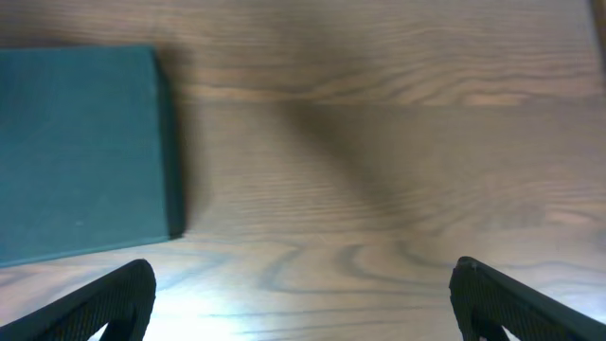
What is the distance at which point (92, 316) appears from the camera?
0.07m

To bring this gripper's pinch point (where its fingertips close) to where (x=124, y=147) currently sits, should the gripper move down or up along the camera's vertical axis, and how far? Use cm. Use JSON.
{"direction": "up", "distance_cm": 5.4}

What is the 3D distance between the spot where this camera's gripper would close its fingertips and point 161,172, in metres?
0.21

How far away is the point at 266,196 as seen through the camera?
366mm

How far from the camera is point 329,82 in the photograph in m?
0.41

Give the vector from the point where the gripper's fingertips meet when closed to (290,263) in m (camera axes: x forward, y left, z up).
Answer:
(0.263, 0.012, -0.076)

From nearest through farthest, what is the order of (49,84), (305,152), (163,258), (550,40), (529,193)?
(49,84), (163,258), (305,152), (529,193), (550,40)

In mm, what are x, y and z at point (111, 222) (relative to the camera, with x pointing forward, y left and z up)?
(254, 157, -44)

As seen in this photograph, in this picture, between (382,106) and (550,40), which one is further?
(550,40)

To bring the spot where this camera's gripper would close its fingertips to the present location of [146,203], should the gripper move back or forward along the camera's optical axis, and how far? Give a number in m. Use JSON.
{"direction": "forward", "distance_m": 0.167}

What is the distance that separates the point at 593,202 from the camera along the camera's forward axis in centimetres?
45.5

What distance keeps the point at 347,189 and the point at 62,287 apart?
1.066ft

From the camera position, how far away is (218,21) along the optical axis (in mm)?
391

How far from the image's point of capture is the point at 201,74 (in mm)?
375

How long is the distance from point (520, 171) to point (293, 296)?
36.6 cm

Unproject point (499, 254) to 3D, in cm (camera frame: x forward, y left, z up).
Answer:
(41.1, -26.9, -11.5)

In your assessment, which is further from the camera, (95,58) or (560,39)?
(560,39)

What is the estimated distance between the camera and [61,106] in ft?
0.85

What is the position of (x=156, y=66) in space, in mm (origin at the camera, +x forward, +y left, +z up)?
(290, 136, 97)

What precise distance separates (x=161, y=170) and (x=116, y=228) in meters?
0.06

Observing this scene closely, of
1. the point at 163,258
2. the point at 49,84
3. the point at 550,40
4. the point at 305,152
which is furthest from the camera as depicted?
the point at 550,40

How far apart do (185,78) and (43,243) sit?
0.730 ft

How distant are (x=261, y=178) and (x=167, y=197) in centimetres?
12.1

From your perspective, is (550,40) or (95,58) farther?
(550,40)

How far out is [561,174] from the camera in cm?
45.3

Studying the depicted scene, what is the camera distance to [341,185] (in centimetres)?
38.6

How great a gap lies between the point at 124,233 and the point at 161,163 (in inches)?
2.58
